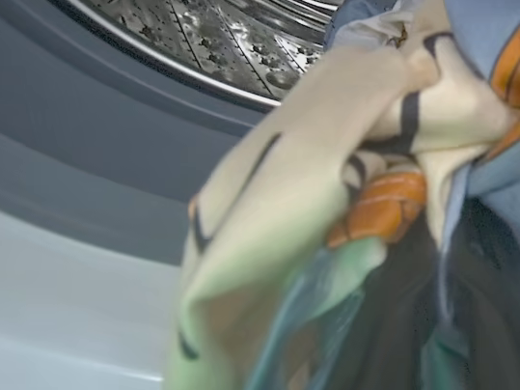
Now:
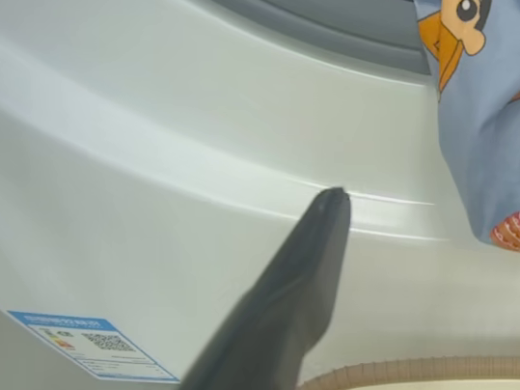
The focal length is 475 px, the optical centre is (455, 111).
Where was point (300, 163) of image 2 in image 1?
[145, 372]
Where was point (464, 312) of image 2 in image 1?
out of view
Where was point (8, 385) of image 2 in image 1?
out of view
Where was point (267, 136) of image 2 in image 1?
[101, 348]
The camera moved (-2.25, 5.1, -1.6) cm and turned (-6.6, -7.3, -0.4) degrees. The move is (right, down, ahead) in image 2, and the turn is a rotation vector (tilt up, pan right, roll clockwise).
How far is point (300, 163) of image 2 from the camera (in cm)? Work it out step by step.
In image 1: (145, 372)
Lens distortion: too large to triangulate
Estimated depth ~ 20.8 cm
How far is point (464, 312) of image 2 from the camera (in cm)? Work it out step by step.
In image 1: out of view, so can't triangulate
Estimated depth ~ 26.4 cm
